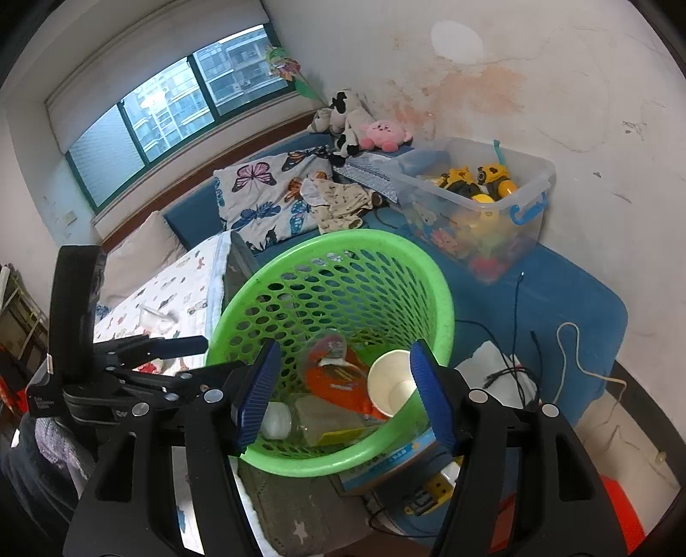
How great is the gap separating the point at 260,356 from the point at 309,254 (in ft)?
0.81

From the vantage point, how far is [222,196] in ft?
3.75

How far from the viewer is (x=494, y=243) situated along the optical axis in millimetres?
523

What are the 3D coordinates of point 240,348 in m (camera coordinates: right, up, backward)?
(-0.133, -0.091, -0.309)

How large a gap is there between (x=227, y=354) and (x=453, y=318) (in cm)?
25.4

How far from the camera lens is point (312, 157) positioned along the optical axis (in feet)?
3.91

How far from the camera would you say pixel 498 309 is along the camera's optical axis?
53.7 centimetres

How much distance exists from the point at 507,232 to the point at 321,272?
0.44 meters

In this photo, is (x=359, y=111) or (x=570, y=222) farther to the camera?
(x=359, y=111)

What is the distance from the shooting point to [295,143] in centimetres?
124.1

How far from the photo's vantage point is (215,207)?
1.20 metres

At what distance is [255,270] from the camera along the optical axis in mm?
708

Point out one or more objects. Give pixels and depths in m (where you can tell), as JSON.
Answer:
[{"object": "butterfly-print pillow", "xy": [266, 197], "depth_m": 1.158}, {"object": "clear plastic bottle", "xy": [326, 422]}, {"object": "blue bed", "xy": [558, 296], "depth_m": 0.484}, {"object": "clear toy bin", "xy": [480, 206]}]

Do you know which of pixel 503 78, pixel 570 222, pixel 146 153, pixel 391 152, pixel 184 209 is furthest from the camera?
pixel 146 153

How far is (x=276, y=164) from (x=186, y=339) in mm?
1136

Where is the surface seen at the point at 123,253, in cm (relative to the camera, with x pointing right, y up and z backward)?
(-113.8, 12.1, -100.3)

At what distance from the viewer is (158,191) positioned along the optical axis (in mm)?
1576

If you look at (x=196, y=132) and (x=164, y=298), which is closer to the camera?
(x=164, y=298)
